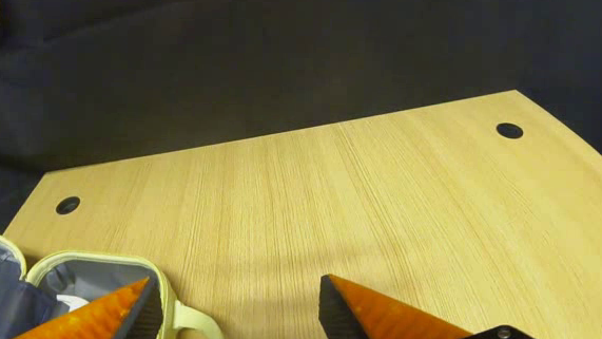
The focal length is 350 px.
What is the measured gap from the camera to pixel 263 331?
33.9 cm

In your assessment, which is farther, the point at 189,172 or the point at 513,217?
the point at 189,172

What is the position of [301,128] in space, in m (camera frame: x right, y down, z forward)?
(0.001, -0.085, 0.619)

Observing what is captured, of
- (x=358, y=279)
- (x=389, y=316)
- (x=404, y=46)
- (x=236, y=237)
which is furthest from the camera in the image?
(x=404, y=46)

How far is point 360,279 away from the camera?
38.3 cm

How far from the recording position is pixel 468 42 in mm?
526

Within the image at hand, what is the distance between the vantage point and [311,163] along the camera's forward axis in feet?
1.843

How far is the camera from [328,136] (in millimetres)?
612

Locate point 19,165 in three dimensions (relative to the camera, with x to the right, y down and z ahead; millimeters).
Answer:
(-613, 6, 557)

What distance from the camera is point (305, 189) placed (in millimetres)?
514

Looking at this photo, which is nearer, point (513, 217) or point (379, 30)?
point (513, 217)

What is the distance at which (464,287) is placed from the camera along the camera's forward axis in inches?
13.94

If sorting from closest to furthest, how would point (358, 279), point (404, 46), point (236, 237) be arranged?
point (358, 279) < point (236, 237) < point (404, 46)

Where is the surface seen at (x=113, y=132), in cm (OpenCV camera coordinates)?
(-34.3, -7.3, 55.0)

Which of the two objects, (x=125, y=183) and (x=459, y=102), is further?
(x=459, y=102)

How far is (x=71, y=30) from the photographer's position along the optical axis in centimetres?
38.4

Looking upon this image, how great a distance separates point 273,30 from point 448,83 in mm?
360

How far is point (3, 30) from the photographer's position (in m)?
0.340

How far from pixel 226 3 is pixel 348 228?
1.279 ft

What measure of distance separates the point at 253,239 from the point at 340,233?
11.5 centimetres

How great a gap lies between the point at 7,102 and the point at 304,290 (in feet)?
2.040

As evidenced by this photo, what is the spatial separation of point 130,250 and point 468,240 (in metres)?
0.473

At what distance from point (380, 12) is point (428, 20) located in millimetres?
94
